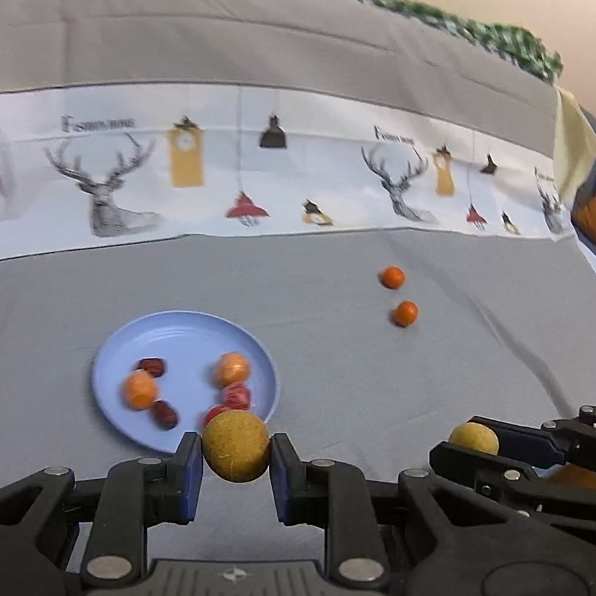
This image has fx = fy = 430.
Width across the yellow-brown round fruit at (236, 437), please. I need it in m. -> 0.021 m
How far are the yellow-brown round fruit at (236, 437) and the grey cover at (520, 336) from each other (m)? -> 0.693 m
Estimate how far from the lens the yellow-brown round fruit at (236, 437) is. I need it in m. -> 0.134 m
